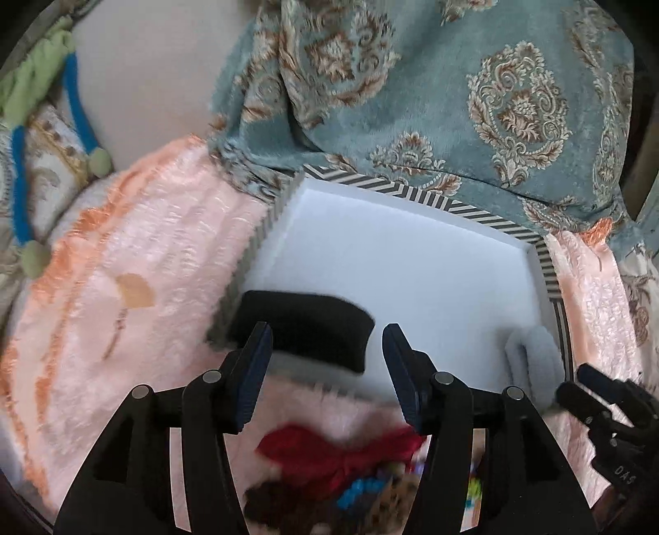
Please report the distance between the lens and the grey fluffy scrunchie located at <536, 362>.
a) 8 centimetres b) 15 centimetres
Answer: b
Which one is deeper in the image, the red bow located at <330, 453> or pixel <323, 360>?
a) the red bow located at <330, 453> b) pixel <323, 360>
Answer: b
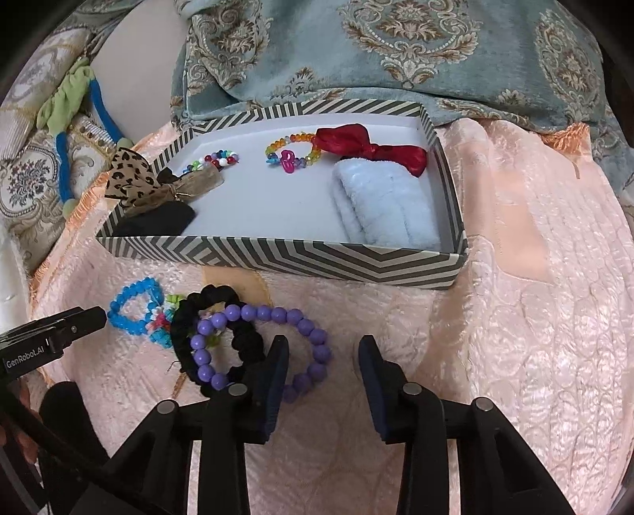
Please report the distance between the lens and pixel <172, 378>.
a) 1 centimetre b) 13 centimetres c) 6 centimetres d) 3 centimetres
Answer: b
Which one is deeper in the image, pixel <499, 283> or pixel <275, 479>?
a) pixel <499, 283> b) pixel <275, 479>
Answer: a
